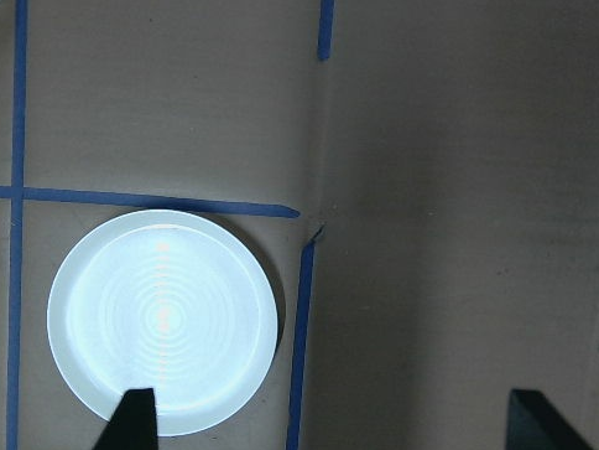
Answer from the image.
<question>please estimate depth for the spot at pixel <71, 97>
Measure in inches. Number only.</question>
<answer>17.3</answer>
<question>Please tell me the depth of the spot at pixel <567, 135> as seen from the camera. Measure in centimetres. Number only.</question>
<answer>44.5</answer>
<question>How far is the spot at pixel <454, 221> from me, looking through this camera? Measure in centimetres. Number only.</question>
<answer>45.2</answer>
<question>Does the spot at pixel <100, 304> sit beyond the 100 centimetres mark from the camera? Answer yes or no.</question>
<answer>No</answer>
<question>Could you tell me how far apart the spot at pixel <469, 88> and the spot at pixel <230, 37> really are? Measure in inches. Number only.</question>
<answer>7.3</answer>
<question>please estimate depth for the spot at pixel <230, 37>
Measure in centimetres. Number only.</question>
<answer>43.5</answer>
